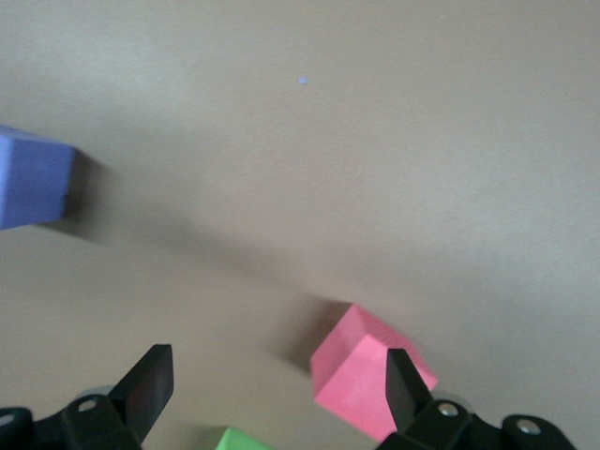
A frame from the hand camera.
Query: gripper has to go left to reach the pink-red block at pixel 349,361? Yes or no?
Result: no
Query: Check: the green block at pixel 236,436 lies to the left of the end effector? Yes or no?
Result: yes
Query: Robot, is the purple block at pixel 36,163 under 100 millimeters from your finger tips? Yes or no?
Result: no
Query: find the forward offset of the pink-red block at pixel 349,361 from the fingertips along the gripper's pointing direction
A rough figure will do.
Result: approximately 71 millimeters
Query: Along the approach axis only, how far from the fingertips to the green block at pixel 236,436? A rough figure will do.
Result: approximately 130 millimeters
